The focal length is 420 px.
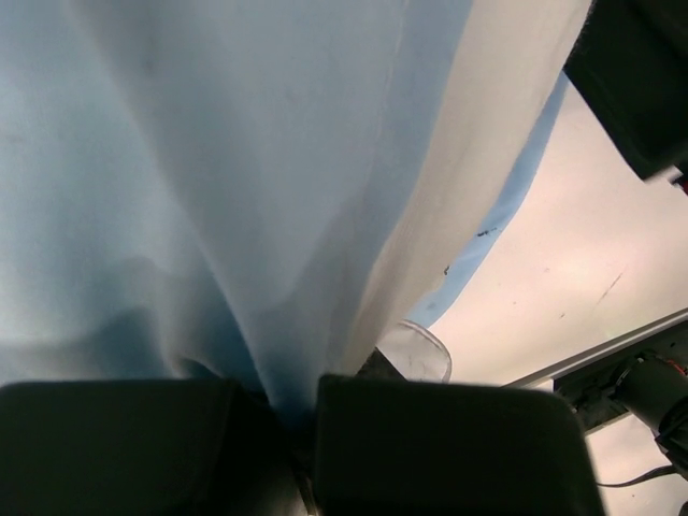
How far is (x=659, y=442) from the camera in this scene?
0.395 m

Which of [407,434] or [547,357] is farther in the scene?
[547,357]

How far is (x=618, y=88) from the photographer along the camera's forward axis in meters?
0.123

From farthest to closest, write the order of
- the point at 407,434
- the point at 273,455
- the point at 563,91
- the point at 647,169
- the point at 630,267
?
the point at 630,267
the point at 563,91
the point at 647,169
the point at 273,455
the point at 407,434

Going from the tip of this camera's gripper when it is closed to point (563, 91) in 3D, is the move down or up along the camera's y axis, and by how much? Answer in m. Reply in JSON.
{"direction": "up", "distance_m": 0.132}

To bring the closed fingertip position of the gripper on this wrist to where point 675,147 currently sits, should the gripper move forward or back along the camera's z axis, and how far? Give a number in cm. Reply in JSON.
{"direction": "back", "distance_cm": 4.0}

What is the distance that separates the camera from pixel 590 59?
12.9 centimetres

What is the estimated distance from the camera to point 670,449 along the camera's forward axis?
0.381 m

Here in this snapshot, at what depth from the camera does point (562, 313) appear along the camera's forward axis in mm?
391

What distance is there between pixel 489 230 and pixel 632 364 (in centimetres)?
27.0

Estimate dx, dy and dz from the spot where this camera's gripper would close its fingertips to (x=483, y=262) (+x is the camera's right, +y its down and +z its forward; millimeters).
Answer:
(116, -16, 184)

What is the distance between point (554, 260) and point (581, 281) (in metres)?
0.046

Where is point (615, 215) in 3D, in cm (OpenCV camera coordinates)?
(23.1, -4.0, 35.6)

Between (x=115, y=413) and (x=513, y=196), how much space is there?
0.311 m

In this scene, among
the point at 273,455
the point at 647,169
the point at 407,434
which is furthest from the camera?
the point at 647,169

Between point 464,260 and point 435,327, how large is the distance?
0.065 metres

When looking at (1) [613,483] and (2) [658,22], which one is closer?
(2) [658,22]

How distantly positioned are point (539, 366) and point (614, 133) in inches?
13.71

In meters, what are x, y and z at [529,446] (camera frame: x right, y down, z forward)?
(0.014, 0.013, 0.031)

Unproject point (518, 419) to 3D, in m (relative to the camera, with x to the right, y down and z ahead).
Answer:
(0.013, 0.012, 0.032)

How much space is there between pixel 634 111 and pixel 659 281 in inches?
14.97

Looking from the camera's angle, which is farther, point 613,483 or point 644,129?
point 613,483

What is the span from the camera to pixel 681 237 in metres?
0.395

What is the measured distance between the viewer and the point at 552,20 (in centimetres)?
13.0

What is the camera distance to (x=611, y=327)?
0.424 m

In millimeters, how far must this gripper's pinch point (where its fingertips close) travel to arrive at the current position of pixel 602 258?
328

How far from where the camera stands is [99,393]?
3.3 centimetres
